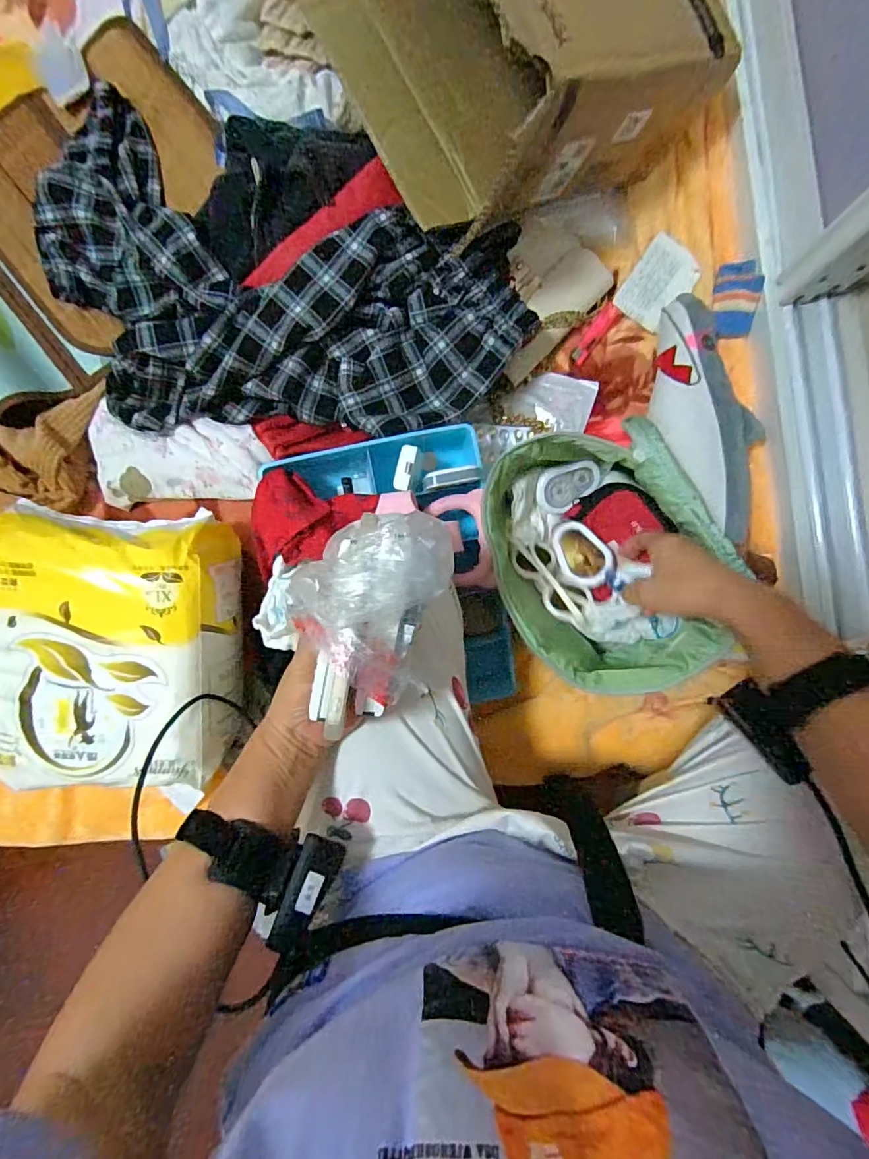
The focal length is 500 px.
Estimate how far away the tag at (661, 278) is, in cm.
63.2
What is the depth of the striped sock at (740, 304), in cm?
61.3
